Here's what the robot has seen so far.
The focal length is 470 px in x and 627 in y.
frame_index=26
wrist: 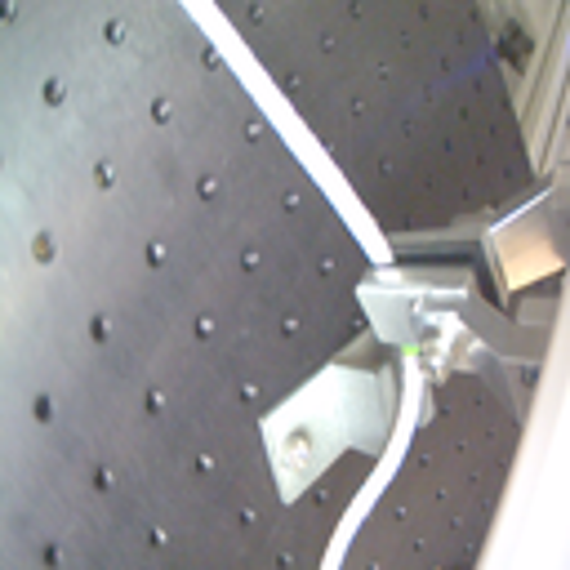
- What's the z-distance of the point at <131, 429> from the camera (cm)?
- 14 cm
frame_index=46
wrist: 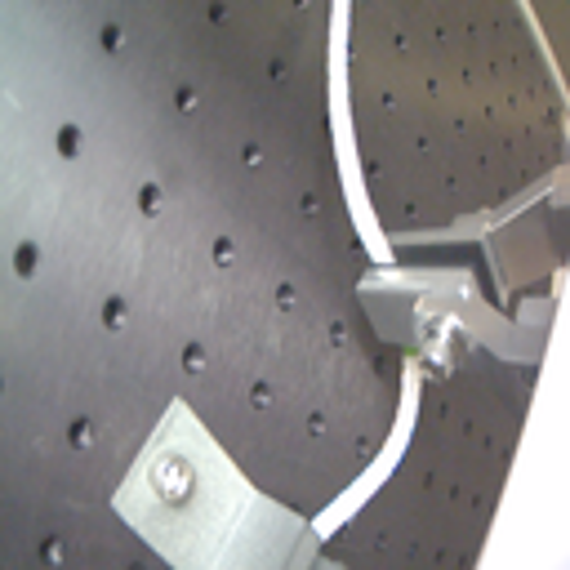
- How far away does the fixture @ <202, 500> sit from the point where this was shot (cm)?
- 13 cm
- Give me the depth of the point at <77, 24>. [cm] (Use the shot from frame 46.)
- 11 cm
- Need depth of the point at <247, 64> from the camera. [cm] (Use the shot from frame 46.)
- 14 cm
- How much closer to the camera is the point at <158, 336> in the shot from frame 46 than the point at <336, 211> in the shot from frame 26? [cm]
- 6 cm
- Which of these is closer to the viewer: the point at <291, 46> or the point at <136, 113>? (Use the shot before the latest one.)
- the point at <136, 113>
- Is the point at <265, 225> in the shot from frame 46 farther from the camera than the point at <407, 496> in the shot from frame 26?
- no
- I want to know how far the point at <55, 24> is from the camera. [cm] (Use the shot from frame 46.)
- 10 cm
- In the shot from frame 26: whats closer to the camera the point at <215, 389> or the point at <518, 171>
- the point at <215, 389>
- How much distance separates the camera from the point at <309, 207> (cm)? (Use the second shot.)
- 16 cm
